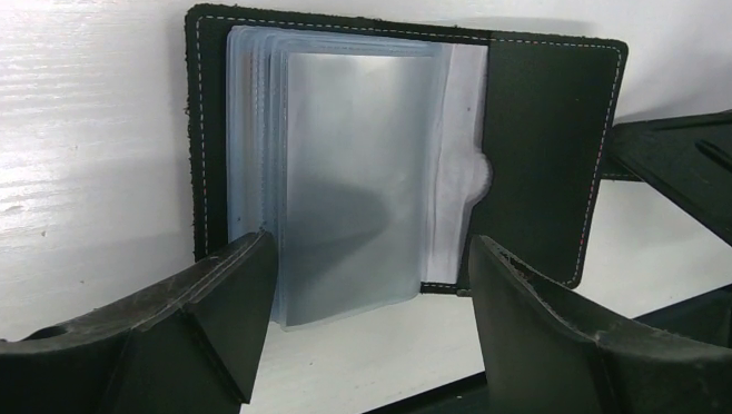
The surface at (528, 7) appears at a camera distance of 17.8 cm.
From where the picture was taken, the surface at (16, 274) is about 14.7 cm away.
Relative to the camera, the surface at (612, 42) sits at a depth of 17.1 cm.
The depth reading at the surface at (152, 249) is 15.9 cm.
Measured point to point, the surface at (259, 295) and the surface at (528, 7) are 14.2 cm apart.
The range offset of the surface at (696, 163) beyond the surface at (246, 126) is 3.8 cm.
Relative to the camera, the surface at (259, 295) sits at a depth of 13.3 cm.
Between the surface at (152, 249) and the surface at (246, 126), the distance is 5.3 cm.
